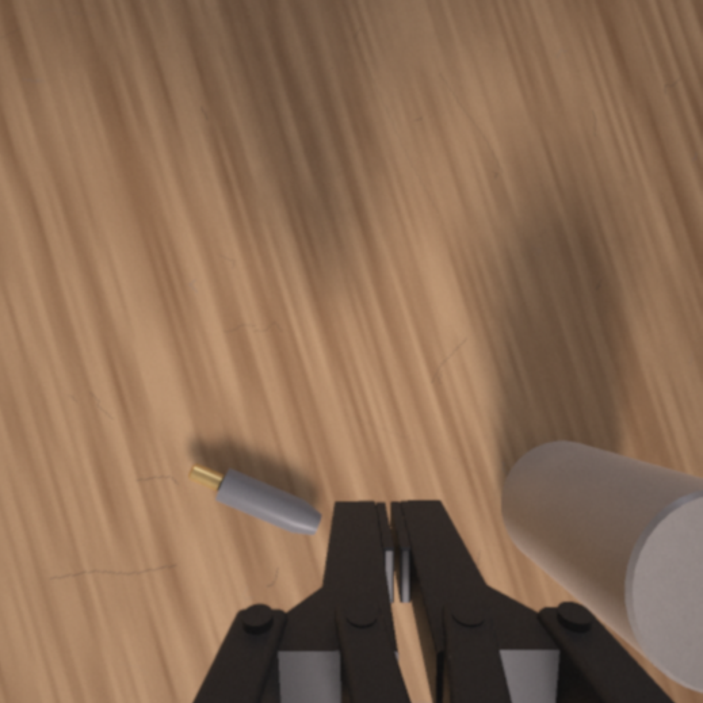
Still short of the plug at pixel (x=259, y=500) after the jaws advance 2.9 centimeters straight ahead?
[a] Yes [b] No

[a]

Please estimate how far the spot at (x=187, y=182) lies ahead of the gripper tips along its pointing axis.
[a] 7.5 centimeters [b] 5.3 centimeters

[a]

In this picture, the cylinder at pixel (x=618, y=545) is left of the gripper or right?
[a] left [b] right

[b]

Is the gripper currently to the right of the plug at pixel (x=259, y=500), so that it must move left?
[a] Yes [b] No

[a]

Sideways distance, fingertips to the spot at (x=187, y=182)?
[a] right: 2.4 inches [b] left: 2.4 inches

[b]

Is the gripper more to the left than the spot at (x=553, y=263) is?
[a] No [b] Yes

[b]

